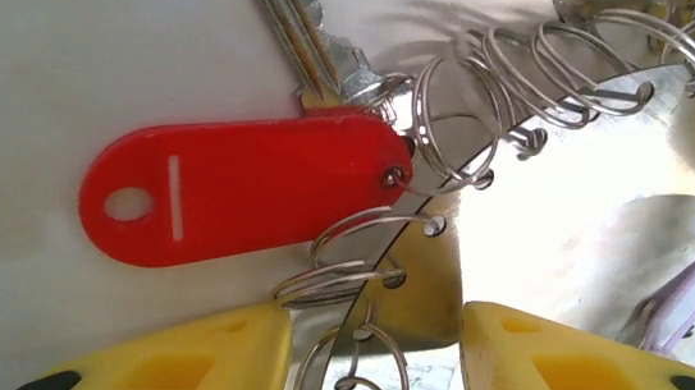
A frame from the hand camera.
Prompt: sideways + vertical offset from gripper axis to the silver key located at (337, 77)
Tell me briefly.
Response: The gripper should go 0.2 in left and 1.8 in up.

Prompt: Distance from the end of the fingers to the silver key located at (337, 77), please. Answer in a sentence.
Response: Measured from the fingertips, the silver key located at (337, 77) is 1.8 in away.

